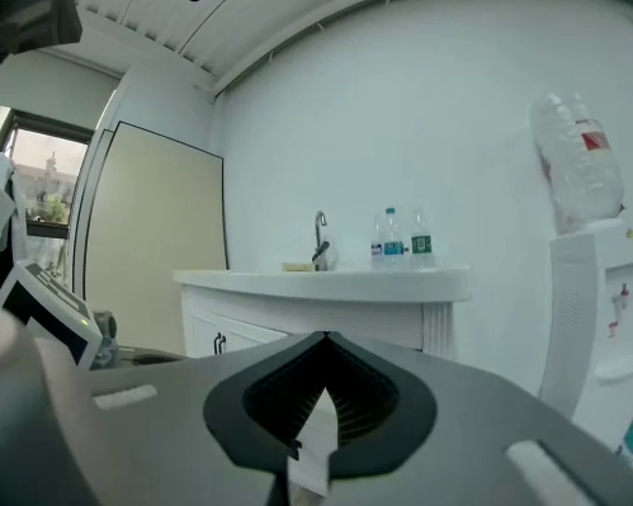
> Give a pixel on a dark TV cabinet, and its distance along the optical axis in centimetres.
There isn't a dark TV cabinet in this view.
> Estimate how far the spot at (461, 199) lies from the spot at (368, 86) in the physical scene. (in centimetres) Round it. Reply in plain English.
Around 77 cm.
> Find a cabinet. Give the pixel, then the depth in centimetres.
(307, 315), 40 cm
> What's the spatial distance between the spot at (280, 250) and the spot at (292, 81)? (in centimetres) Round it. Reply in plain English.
123 cm
